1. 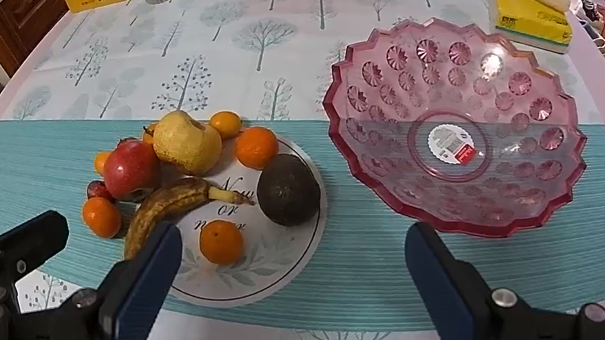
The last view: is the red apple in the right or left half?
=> left
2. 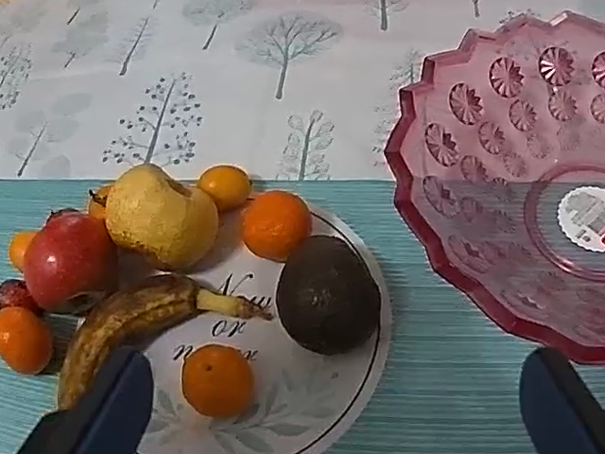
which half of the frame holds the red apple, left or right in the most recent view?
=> left
